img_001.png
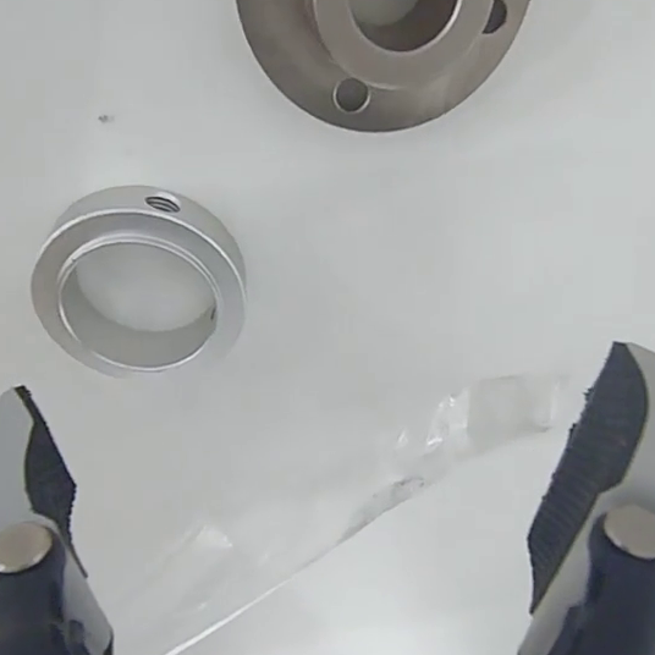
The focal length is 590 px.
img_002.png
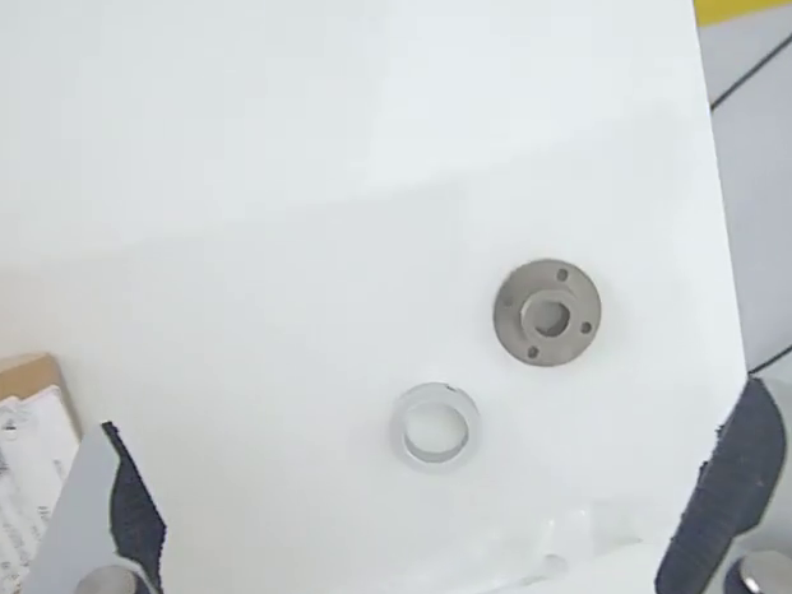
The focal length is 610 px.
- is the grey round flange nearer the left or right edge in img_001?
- Left.
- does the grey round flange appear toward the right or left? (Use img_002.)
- Right.
